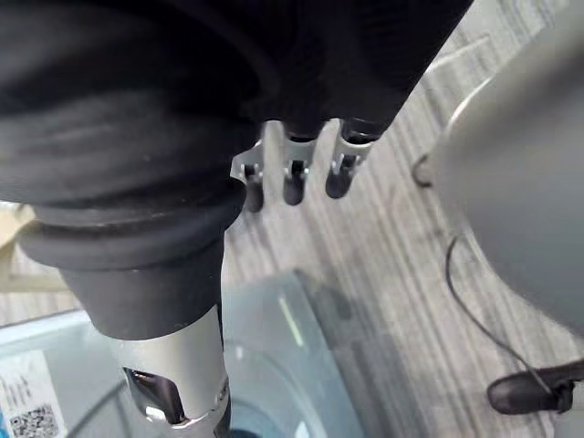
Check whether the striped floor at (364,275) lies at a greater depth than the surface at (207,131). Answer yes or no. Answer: Yes
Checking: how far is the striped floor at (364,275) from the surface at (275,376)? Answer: Approximately 296 millimeters
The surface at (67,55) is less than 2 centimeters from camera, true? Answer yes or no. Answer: No
